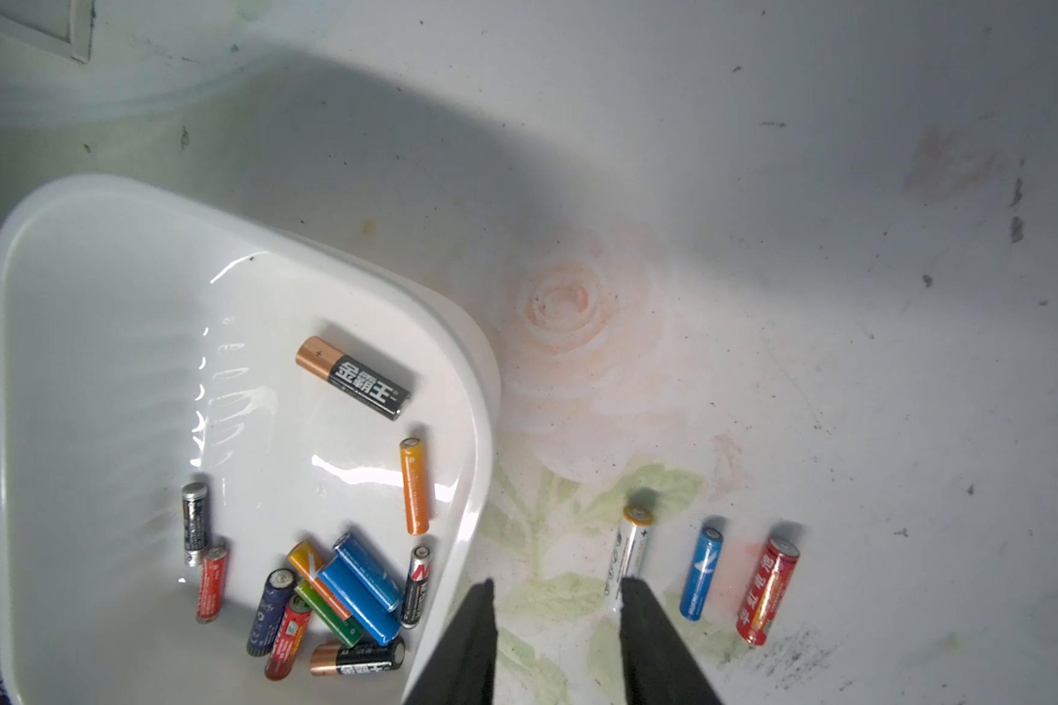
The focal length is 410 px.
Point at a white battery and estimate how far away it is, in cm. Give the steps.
Position in the image: (631, 548)
Edges: (612, 610), (641, 504)
Size in pixels = √((641 - 612)² + (610 - 504)²) = 110 px
Real size ≈ 5.0 cm
Depth = focal length · real size / size in pixels = 410 · 5.0 / 110 = 18.6 cm
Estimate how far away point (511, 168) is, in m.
0.168
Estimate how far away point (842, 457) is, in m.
0.183
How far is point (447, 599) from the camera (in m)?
0.138
